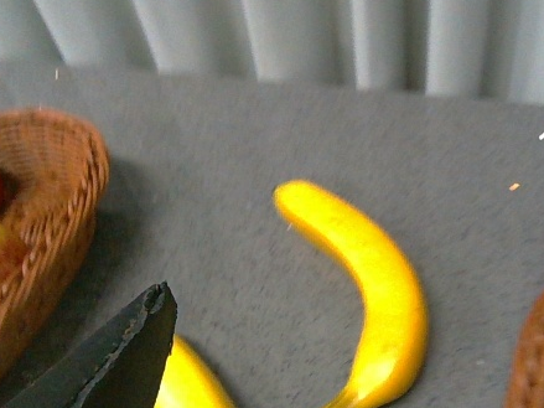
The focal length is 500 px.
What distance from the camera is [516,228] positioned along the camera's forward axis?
35.5cm

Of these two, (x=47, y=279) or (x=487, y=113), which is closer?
(x=47, y=279)

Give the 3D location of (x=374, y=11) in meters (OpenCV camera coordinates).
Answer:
(0.099, -0.185, 0.461)

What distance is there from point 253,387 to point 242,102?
0.365 metres

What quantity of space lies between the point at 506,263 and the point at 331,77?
0.312 meters

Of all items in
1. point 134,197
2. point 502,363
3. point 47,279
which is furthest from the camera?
point 134,197

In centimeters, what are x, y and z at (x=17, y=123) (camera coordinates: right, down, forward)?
(-23.0, -7.4, 46.6)

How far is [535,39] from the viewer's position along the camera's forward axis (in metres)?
0.425

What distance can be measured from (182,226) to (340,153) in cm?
16.3

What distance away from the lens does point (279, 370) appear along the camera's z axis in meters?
0.314

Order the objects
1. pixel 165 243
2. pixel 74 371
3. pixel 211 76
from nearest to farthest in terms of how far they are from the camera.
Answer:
pixel 74 371
pixel 165 243
pixel 211 76

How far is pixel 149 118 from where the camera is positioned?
1.956 feet

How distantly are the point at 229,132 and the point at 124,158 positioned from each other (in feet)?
0.376

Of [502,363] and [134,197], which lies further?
[134,197]

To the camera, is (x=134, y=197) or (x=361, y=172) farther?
(x=134, y=197)

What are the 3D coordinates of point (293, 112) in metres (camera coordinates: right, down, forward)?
(0.024, -0.103, 0.551)

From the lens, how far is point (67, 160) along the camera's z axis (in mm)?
458

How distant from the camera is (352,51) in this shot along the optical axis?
0.543m

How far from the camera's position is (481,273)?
0.333m

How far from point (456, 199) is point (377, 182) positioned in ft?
0.233

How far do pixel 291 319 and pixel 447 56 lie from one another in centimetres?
29.3

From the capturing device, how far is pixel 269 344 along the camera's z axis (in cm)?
33.0

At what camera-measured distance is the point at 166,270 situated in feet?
1.315
